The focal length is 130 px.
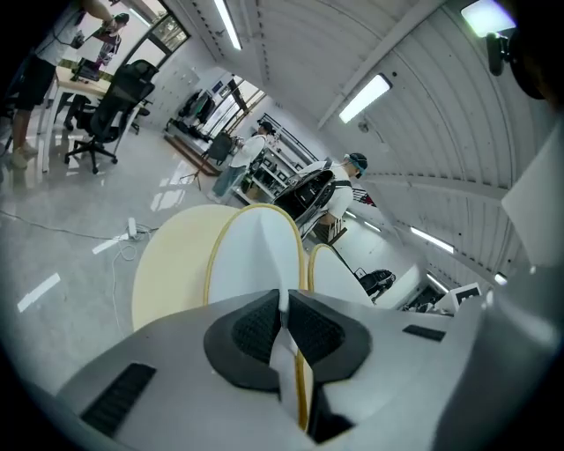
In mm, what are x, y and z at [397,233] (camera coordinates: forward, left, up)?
(4081, -4277, -296)

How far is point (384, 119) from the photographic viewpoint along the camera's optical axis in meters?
1.478

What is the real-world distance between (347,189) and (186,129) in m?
5.161

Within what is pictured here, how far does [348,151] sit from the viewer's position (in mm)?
3232

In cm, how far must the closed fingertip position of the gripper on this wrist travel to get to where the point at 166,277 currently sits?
23.4

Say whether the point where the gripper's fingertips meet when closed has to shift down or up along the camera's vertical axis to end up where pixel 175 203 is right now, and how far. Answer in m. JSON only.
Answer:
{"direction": "up", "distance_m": 0.347}

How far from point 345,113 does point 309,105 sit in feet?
5.055

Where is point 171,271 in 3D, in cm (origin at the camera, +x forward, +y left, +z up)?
(20.2, 21.3, -8.7)

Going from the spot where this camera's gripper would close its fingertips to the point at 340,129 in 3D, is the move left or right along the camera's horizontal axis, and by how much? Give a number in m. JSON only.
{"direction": "right", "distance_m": 1.385}

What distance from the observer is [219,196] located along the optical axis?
217.5cm

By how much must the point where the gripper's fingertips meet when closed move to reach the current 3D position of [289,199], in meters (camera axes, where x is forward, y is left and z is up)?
(0.899, -0.039, 0.257)

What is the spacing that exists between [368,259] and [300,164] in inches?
196.10

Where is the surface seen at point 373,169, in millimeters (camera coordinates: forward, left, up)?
(2976, -2369, 1494)

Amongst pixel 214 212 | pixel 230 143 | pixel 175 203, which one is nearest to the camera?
pixel 214 212

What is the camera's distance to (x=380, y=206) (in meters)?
3.807

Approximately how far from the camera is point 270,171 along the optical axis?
309.0cm

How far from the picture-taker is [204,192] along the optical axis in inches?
84.96

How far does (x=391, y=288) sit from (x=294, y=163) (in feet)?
17.367

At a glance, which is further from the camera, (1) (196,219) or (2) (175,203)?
(2) (175,203)

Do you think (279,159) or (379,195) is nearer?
(279,159)

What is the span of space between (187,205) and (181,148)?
96.37 inches

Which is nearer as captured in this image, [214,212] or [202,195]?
[214,212]

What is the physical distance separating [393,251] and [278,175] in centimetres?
525.2

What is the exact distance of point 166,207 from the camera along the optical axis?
4.059ft

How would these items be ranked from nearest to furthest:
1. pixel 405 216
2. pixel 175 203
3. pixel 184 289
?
1. pixel 184 289
2. pixel 175 203
3. pixel 405 216

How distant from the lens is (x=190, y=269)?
246 mm

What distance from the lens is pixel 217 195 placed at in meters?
2.153
